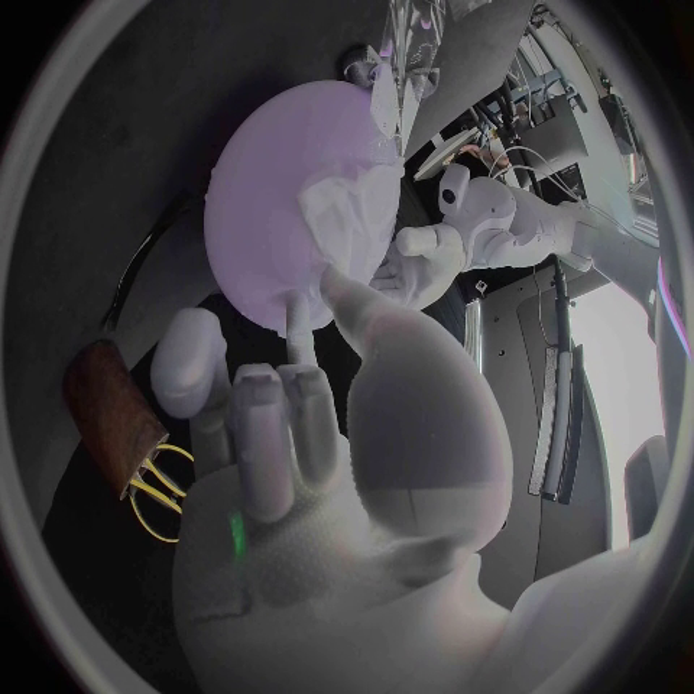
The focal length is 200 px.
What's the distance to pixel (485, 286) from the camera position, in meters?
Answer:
roughly 2.249 m
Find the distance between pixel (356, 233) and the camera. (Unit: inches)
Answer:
roughly 4.6 in
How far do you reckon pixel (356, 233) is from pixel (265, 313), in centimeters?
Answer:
roughly 9.3 cm
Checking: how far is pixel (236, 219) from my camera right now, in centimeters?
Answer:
roughly 10.9 cm
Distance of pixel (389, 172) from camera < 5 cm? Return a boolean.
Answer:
false
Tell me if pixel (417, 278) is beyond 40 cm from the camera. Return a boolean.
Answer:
false
